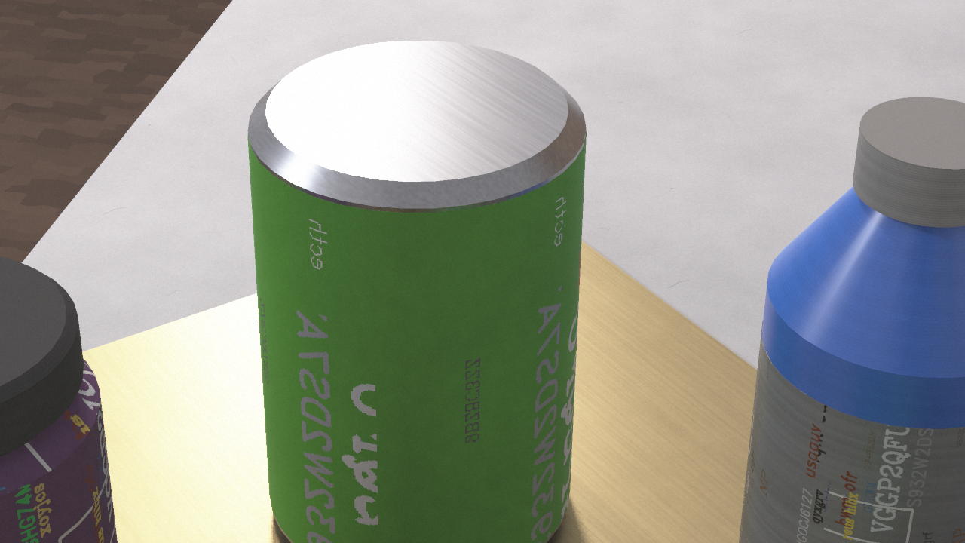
* **sensor-to-point at (x=189, y=343) distance (centimeters):** 53.9
* **the can @ (x=418, y=294) depth (from camera) (centimeters):** 40.5
* **the point at (x=13, y=389) or the point at (x=342, y=375) in front:** point at (x=13, y=389)
* **point-to-point distance the can @ (x=418, y=294)–the point at (x=342, y=375) (centimeters):** 2.9
* **which farther the point at (x=519, y=382) or the point at (x=413, y=37):** point at (x=413, y=37)
